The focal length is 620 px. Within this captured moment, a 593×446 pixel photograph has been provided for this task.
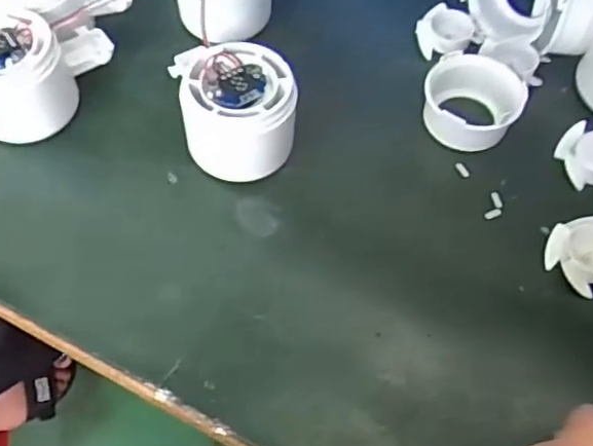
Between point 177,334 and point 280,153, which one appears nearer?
point 177,334

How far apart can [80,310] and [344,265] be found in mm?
134

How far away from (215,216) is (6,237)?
4.27 inches

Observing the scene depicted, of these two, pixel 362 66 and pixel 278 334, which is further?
pixel 362 66

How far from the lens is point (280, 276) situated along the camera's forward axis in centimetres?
31.4

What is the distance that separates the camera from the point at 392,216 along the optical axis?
0.338m

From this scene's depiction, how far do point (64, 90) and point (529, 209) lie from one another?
269mm

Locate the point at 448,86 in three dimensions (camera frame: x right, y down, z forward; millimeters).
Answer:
(90, -81, 368)

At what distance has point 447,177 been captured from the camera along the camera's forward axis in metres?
0.349

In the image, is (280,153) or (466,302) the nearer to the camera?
(466,302)

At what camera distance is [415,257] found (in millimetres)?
320

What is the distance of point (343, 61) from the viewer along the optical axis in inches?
15.59

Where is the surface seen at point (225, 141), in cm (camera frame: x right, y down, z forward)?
(-3.7, -4.2, 32.2)

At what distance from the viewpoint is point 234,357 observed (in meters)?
0.299

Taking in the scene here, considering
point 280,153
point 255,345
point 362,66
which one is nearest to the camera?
point 255,345

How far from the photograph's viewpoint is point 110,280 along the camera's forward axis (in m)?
0.315

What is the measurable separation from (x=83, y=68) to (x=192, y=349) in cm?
17.7

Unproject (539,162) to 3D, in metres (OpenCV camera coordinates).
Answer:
(0.137, -0.034, 0.351)

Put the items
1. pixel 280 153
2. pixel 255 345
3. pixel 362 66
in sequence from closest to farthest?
pixel 255 345 → pixel 280 153 → pixel 362 66

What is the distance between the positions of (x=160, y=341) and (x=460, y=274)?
0.153 meters

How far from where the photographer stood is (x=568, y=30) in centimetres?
36.0

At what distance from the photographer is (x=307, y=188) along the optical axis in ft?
1.126
